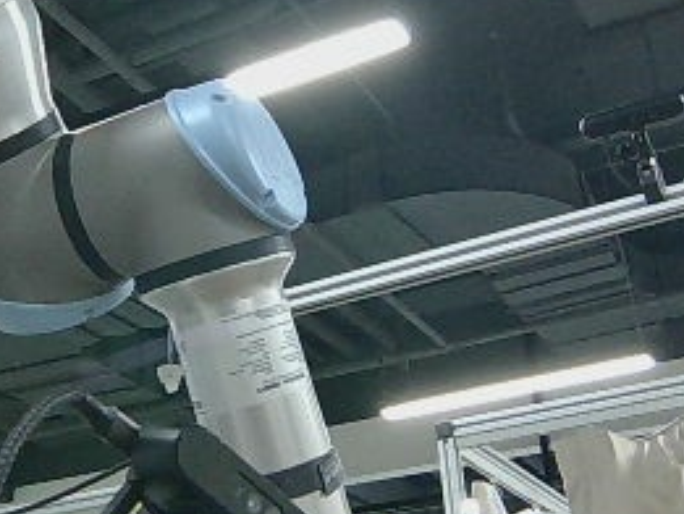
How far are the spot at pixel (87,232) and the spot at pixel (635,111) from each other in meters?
~0.84 m
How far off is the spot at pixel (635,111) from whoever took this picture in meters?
~1.47 m
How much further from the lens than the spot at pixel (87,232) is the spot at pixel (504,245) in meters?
~0.69 m
